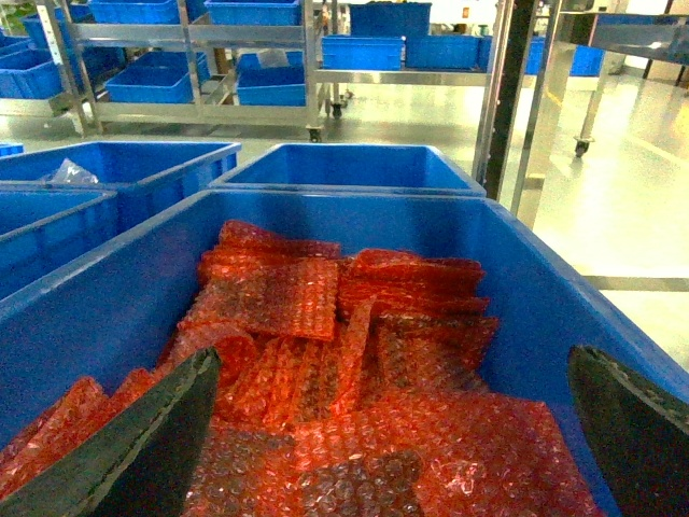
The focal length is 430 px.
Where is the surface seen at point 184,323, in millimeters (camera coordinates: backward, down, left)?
(-390, 49, 151)

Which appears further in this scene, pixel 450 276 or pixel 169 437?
pixel 450 276

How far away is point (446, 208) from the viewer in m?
0.524

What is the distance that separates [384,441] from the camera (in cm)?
25.3

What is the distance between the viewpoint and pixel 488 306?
17.11 inches

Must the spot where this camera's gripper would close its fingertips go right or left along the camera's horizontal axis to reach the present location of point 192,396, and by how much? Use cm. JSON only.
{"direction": "left", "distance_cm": 4.0}

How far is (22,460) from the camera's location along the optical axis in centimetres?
22.6

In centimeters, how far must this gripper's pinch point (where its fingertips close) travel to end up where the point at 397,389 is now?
25.9

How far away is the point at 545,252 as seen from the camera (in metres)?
0.345

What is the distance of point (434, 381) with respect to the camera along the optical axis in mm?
367

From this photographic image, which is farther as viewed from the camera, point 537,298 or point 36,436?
point 537,298

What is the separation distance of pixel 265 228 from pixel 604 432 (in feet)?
1.598

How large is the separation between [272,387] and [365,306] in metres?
0.123

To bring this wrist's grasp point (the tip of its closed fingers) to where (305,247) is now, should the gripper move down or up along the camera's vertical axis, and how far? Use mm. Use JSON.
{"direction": "up", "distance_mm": 48}

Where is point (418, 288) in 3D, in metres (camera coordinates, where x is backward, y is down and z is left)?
(-0.443, 0.019, -0.068)

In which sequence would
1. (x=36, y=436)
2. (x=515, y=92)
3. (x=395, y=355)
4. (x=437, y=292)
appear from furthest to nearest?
(x=515, y=92), (x=437, y=292), (x=395, y=355), (x=36, y=436)

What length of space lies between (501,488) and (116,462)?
0.212 m

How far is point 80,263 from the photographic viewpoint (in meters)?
0.292

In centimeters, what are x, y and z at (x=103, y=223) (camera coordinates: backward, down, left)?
(-49.5, -5.3, 28.6)

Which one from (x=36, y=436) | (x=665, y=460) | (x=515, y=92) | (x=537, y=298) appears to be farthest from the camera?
(x=515, y=92)

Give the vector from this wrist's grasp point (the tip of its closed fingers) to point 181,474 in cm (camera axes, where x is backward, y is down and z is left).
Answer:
(1.8, 1.7, 4.2)

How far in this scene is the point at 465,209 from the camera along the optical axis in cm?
52.3

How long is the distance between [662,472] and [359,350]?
0.901ft

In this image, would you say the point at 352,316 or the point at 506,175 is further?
the point at 506,175

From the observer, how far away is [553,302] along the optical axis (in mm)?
299

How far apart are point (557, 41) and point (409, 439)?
27.40 inches

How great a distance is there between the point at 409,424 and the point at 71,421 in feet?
0.664
